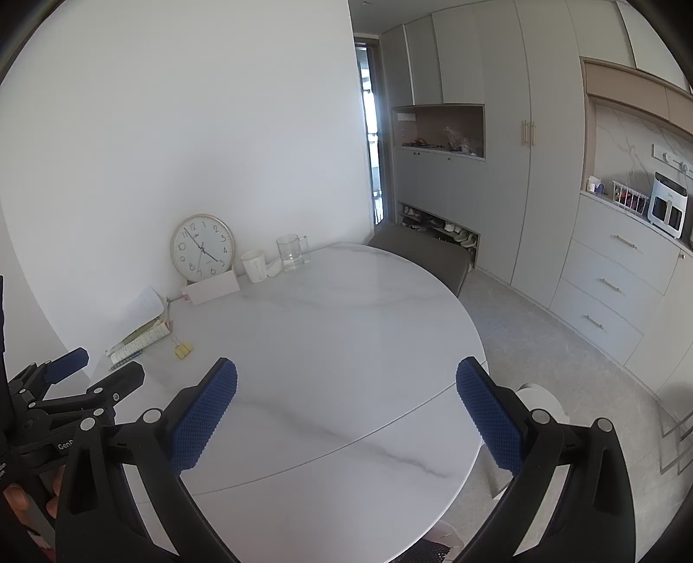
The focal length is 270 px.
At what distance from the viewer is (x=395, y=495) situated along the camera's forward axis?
341 millimetres

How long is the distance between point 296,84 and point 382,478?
1183 millimetres

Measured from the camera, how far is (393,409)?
0.49 meters

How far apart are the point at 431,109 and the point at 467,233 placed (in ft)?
4.07

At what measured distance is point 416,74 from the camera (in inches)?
70.80

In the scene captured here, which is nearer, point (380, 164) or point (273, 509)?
point (273, 509)

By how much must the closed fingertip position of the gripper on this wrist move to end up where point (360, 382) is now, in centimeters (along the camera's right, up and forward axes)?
(3.0, -17.7, 43.0)

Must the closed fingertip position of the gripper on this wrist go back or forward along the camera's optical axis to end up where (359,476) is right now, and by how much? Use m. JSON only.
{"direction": "forward", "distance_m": 0.251}

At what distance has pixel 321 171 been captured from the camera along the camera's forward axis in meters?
1.00

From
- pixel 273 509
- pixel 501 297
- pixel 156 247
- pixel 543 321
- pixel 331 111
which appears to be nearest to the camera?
pixel 273 509

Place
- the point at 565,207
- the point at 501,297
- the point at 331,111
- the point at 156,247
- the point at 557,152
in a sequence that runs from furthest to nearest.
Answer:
the point at 501,297
the point at 565,207
the point at 557,152
the point at 331,111
the point at 156,247

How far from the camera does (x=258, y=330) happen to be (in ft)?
2.41

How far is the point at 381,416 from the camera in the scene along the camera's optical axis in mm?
482

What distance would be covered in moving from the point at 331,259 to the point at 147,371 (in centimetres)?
78.0

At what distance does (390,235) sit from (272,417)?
2.634ft

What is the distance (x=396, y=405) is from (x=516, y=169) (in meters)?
1.78

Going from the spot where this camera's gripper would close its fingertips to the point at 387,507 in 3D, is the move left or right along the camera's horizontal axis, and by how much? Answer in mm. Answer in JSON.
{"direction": "right", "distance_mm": 67}

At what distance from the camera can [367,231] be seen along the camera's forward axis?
1.24 meters

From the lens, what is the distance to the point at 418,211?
2693 millimetres

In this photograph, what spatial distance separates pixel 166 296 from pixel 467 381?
3.660ft

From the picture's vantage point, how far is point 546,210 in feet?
4.46

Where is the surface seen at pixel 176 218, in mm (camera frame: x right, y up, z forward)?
(-609, 240, 798)

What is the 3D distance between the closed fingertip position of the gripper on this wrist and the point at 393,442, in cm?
40.5

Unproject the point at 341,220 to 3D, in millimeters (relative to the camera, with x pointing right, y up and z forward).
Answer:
(-20, 282, 1138)

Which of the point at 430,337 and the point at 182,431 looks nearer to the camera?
the point at 182,431

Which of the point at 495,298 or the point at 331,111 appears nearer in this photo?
the point at 331,111

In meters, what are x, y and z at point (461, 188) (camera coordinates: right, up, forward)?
(0.977, 0.822, 2.010)
